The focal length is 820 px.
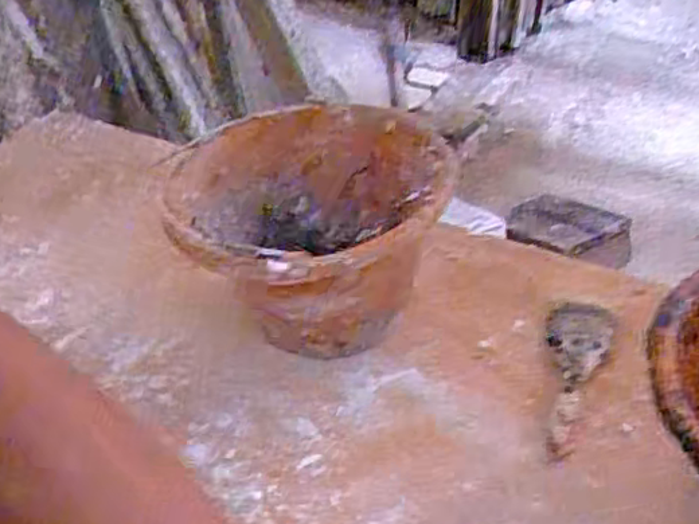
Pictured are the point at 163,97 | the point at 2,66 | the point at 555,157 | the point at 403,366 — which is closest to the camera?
the point at 403,366

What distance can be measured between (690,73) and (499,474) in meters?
2.014

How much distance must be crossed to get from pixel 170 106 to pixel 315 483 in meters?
0.802

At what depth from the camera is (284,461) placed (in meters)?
0.681

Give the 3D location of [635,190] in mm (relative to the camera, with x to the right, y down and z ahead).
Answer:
(722, -182, 2043)

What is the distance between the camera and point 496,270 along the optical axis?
2.723 ft

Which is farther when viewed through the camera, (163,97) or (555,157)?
(555,157)

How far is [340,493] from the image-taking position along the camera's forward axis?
0.654 m

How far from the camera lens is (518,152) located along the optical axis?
2285 mm

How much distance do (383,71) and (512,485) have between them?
2.175 metres

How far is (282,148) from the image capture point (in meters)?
0.816

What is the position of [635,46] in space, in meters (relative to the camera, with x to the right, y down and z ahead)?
(0.863, -0.652, 2.441)

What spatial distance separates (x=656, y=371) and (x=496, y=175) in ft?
5.609

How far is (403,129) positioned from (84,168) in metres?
0.487

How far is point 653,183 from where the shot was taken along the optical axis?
205.1cm

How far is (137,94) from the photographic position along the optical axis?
4.407ft

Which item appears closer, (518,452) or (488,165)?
(518,452)

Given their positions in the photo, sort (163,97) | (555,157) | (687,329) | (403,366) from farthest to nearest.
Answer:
(555,157) > (163,97) > (403,366) > (687,329)

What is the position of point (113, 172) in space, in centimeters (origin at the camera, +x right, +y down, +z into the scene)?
(-30.3, -11.5, 106.6)

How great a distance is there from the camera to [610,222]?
1.724 meters

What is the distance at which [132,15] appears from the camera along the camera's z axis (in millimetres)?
1236

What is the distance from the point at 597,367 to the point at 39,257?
0.615 m

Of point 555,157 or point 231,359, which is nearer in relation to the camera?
point 231,359
